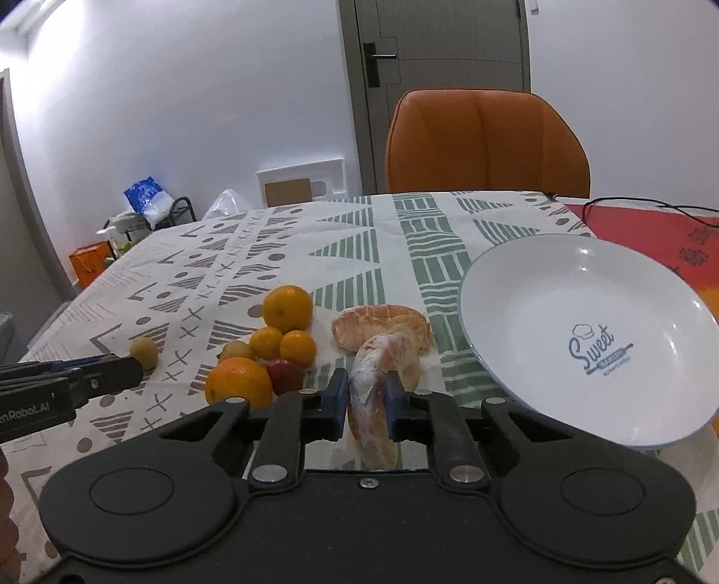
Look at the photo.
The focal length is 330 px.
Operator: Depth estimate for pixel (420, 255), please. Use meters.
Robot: Roughly 0.319 m.
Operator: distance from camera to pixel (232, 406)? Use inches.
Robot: Roughly 3.3 in.
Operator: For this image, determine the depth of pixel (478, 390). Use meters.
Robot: Roughly 0.187 m.
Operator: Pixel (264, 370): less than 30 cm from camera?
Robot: Yes.
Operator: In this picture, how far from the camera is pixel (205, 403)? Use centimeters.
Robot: Roughly 20.0 cm.
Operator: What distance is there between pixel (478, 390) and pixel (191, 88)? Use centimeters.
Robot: Roughly 189.5 cm.
